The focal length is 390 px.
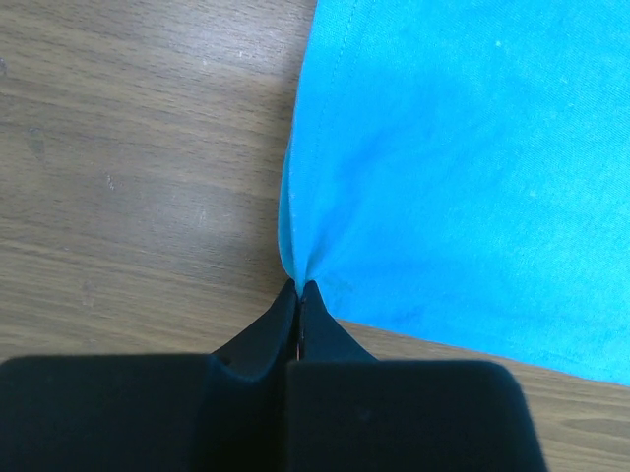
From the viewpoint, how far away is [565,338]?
0.565ft

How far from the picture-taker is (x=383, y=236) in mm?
152

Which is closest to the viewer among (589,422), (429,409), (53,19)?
(429,409)

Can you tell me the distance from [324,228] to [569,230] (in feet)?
0.329

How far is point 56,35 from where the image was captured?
0.404ft

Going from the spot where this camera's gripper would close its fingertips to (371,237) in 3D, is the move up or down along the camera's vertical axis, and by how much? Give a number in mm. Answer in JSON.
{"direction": "up", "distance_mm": 20}

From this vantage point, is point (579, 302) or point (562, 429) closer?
point (579, 302)

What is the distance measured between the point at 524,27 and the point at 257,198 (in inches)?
4.29

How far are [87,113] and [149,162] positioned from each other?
25mm

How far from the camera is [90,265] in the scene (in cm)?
15.1

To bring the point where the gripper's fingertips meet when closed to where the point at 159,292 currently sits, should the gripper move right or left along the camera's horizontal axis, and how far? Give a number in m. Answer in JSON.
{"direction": "left", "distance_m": 0.058}

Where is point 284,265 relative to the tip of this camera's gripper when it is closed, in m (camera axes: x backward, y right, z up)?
(-0.002, -0.006, 0.009)

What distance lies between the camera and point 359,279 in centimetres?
15.7

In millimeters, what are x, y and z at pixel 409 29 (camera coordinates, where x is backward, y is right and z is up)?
(-127, 31, 70)

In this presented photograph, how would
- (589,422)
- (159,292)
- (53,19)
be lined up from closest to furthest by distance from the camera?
(53,19) → (159,292) → (589,422)

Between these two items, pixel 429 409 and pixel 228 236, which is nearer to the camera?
pixel 429 409

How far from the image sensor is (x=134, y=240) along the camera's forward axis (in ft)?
0.486

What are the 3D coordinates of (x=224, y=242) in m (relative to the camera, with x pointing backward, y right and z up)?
(-0.150, -0.036, -0.001)

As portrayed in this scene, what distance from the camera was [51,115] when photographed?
13.1 cm

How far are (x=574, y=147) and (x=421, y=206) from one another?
0.201 feet

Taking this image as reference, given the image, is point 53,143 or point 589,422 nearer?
point 53,143

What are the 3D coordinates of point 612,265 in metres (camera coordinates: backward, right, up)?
(-0.162, 0.125, -0.011)

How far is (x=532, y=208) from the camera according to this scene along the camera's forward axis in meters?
0.152

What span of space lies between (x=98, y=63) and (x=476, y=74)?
0.421 ft

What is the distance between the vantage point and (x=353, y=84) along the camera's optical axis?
0.133 m

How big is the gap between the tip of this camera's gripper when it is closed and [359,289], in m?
0.026

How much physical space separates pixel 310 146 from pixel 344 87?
0.076 ft
